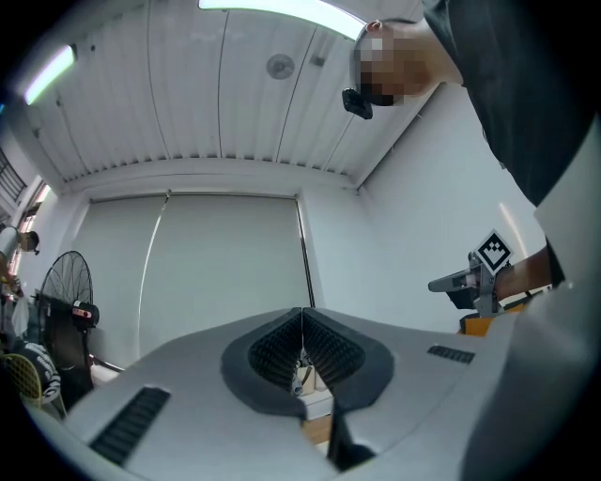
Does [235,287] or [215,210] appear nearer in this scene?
[235,287]

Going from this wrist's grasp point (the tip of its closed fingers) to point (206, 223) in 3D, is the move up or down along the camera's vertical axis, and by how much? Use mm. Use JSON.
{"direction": "up", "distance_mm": 244}

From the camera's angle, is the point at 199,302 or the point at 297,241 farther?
the point at 297,241

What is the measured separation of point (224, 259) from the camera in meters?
1.30

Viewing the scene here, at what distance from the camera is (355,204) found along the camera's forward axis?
6.569ft

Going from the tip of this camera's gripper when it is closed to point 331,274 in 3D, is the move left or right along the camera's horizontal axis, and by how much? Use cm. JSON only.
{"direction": "right", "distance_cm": 29.6}

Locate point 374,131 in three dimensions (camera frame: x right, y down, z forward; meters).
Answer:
(0.927, -1.359, 1.381)

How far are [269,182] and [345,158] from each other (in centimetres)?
108.1

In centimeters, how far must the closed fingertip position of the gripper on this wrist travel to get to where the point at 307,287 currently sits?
138.9

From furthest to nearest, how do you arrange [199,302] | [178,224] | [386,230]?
[386,230] → [178,224] → [199,302]

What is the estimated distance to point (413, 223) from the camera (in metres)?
1.31

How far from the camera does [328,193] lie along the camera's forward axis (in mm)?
1905

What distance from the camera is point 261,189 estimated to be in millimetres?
1673

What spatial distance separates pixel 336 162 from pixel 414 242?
55.63 inches

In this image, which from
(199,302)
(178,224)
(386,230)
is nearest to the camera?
(199,302)

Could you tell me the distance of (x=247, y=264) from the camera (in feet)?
4.42

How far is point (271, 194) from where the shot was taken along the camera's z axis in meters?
1.77

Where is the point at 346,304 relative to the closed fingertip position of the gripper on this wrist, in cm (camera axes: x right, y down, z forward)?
(42.8, 55.4, 111.8)

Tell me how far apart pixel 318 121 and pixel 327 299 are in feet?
5.92

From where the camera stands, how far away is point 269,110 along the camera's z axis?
107.3 centimetres

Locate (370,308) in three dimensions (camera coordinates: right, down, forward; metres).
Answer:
(0.727, 0.703, 1.283)

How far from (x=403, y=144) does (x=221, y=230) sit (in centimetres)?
238.3

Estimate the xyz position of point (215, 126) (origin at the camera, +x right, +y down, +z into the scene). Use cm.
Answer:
(-84.7, -115.1, 107.3)

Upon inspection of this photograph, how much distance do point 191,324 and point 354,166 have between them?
2.67m

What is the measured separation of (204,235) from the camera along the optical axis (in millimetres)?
1335

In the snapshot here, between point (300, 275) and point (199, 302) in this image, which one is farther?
point (300, 275)

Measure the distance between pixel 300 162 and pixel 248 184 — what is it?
0.71 m
